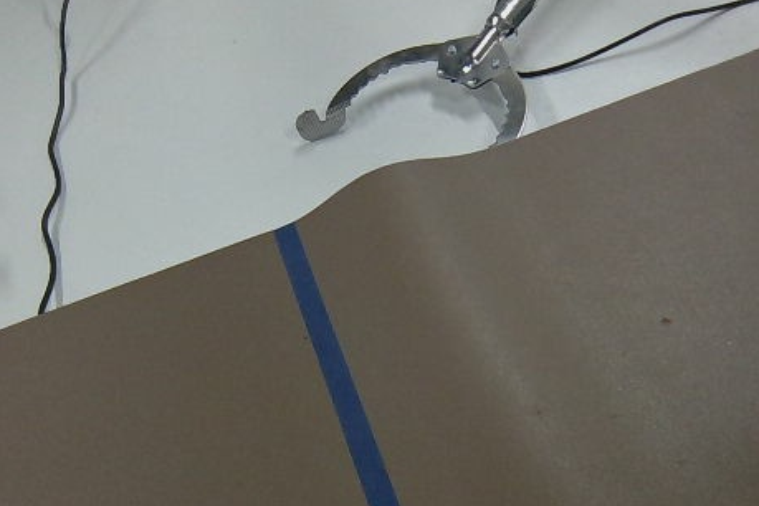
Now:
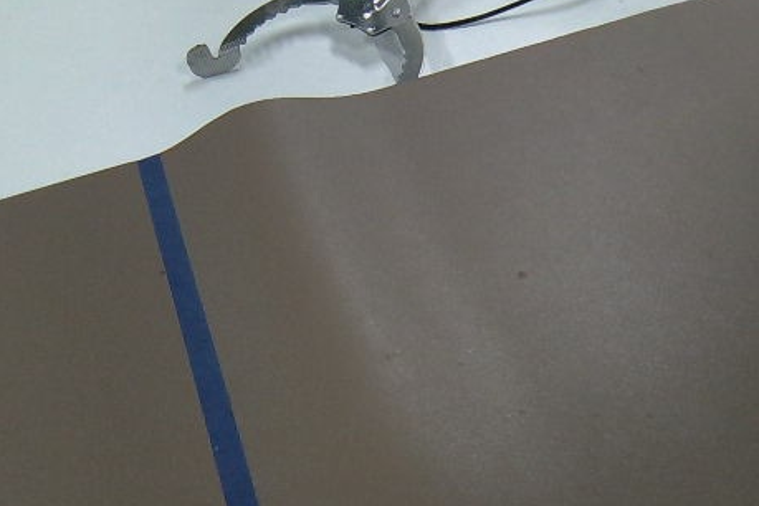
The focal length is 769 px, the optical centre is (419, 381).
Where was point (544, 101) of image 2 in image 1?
[669, 144]
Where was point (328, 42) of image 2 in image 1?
[428, 97]
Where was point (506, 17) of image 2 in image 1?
[604, 59]
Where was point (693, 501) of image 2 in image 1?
out of view
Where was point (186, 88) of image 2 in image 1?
[295, 153]
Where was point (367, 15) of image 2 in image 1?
[467, 69]
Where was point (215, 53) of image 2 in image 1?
[323, 117]
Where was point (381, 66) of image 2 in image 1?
[482, 117]
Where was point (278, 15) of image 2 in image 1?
[380, 76]
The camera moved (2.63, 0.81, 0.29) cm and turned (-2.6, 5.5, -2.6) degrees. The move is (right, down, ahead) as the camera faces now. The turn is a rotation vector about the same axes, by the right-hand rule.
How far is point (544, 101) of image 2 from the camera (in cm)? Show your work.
Match in image 1: (669, 144)
Lens distortion: small
Corrected for the turn = (669, 144) rotated by (2.6, -5.5, 2.6) degrees = (604, 122)
Disparity in x = 604 - 544 = 60 px
Pixels from centre = 604 - 419 = 185 px
Depth = (focal length * move right - pixels from centre * move ahead) / disparity = (769 * 2.63 - 185 * 0.29) / 60 = (2022.47 - 53.65) / 60 = 1968.82 / 60 = 32.8 cm
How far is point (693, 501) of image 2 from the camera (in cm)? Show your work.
Match in image 1: out of view, so can't triangulate
Estimated depth: about 24.5 cm
